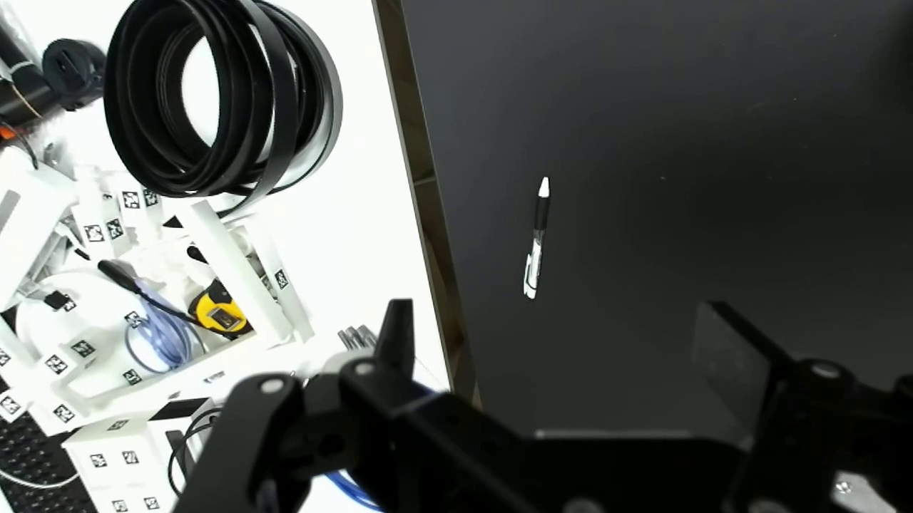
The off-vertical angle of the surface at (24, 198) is 87 degrees.
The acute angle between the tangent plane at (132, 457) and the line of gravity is 89 degrees.
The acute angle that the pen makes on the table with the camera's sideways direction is 86 degrees.
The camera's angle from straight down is 20 degrees.
